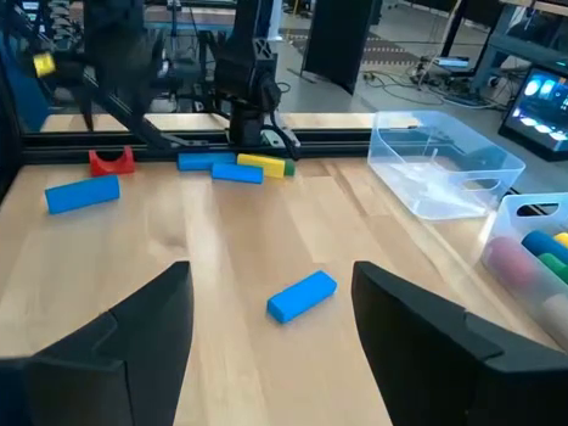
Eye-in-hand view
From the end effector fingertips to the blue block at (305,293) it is 30.3 cm.
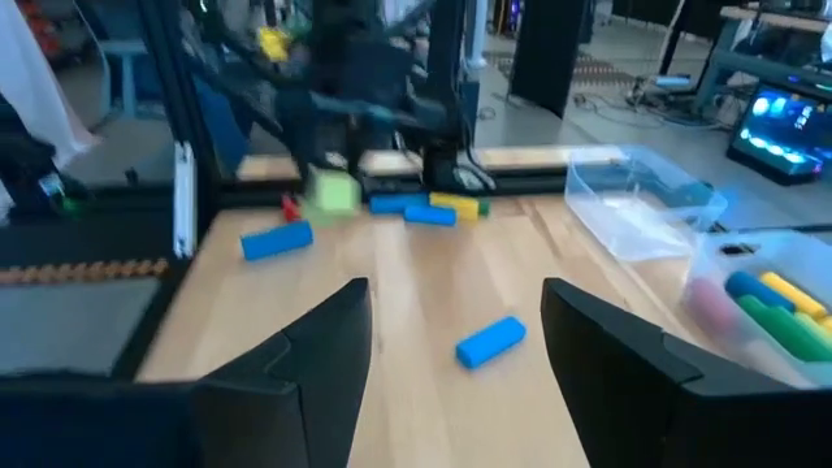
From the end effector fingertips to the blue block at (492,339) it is 33.6 cm.
